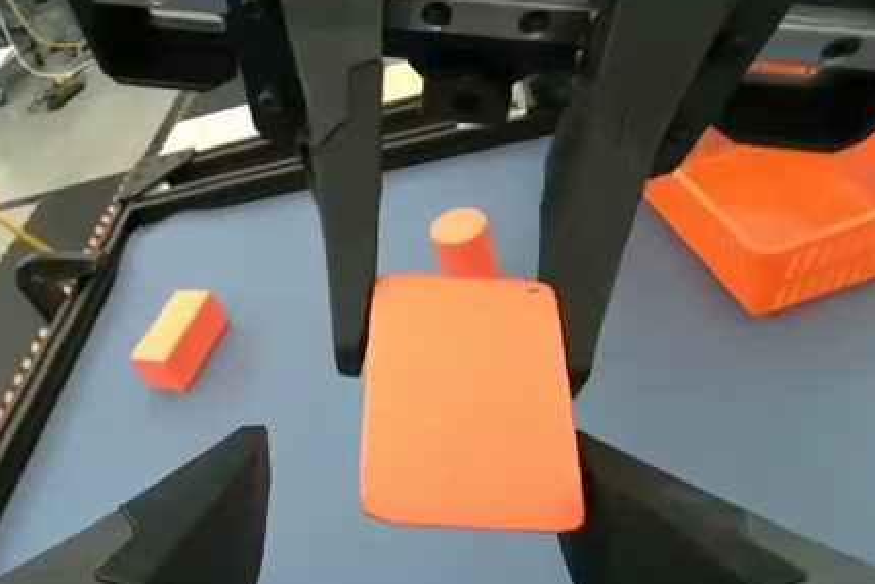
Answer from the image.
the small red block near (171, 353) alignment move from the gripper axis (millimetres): left 118, then down 83
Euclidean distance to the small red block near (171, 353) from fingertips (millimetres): 314
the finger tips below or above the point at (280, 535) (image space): above
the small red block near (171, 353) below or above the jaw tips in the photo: above
